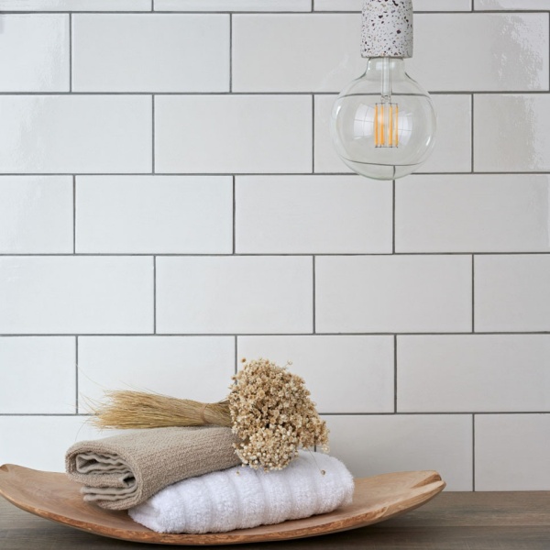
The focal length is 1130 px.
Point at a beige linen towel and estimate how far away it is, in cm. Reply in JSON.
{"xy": [146, 463], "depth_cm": 100.6}
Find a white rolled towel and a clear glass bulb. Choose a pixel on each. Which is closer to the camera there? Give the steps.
White rolled towel: pixel (249, 497), depth ≈ 102.2 cm
Clear glass bulb: pixel (383, 122), depth ≈ 91.5 cm
Comparison: 91.5 < 102.2
Closer to the camera: clear glass bulb
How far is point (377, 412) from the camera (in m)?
1.212
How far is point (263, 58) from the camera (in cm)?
119.6
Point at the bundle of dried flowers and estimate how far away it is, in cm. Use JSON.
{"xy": [245, 410], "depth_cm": 105.2}
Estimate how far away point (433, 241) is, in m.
1.206
